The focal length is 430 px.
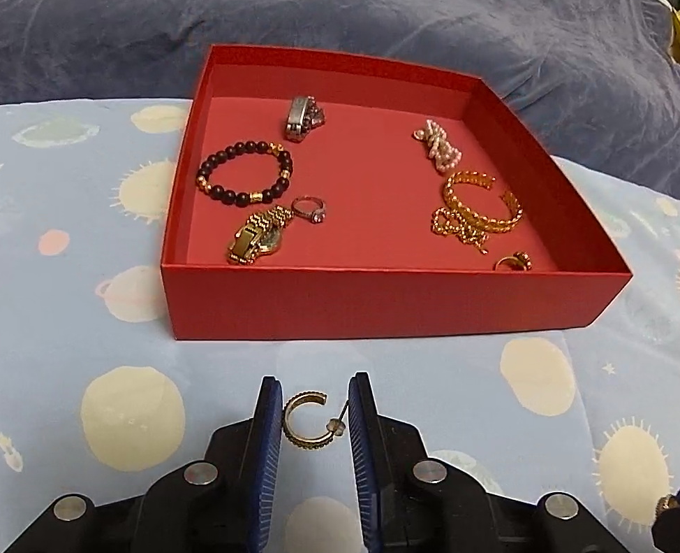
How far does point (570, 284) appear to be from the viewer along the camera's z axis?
198 mm

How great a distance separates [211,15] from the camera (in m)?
0.642

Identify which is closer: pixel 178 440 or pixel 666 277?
pixel 178 440

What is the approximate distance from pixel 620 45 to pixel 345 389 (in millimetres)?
1320

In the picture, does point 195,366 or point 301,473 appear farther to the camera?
point 195,366

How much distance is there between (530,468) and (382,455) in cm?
13.2

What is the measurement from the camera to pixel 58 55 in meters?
0.620

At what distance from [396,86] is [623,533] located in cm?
36.6

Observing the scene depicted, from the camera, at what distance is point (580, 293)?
20.6 centimetres

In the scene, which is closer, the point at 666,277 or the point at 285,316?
the point at 285,316

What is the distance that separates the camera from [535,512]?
0.068 meters

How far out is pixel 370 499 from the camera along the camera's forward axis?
0.075 meters

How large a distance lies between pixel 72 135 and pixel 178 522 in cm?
30.8

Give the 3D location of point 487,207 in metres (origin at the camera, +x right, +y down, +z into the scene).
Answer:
(0.107, -0.050, 0.299)

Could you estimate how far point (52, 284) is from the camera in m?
0.186

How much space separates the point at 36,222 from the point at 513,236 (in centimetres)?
30.8

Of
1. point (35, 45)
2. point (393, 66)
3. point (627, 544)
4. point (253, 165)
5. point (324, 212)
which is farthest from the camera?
point (35, 45)

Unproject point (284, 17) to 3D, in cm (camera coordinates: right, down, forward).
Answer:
(-9.3, -45.7, 66.1)

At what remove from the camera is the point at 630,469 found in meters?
0.181

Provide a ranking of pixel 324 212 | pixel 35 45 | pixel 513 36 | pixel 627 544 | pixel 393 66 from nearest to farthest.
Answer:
pixel 627 544 < pixel 324 212 < pixel 393 66 < pixel 35 45 < pixel 513 36

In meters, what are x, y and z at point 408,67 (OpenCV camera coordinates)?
(0.061, -0.180, 0.341)

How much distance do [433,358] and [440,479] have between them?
0.440ft

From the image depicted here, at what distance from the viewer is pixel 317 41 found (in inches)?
27.21
